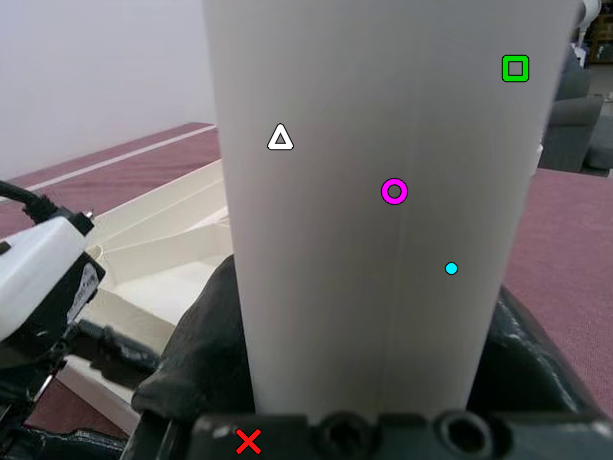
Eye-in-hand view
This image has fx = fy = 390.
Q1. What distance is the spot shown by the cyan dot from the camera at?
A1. About 6.9 centimetres

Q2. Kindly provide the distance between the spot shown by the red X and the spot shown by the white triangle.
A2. About 4.5 centimetres

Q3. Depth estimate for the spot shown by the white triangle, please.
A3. About 6.1 centimetres

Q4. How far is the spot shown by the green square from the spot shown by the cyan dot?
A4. About 3.3 centimetres

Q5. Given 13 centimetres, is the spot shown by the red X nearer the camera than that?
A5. Yes

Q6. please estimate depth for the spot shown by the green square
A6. About 5.5 centimetres

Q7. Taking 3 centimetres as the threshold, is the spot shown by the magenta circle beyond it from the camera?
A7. Yes

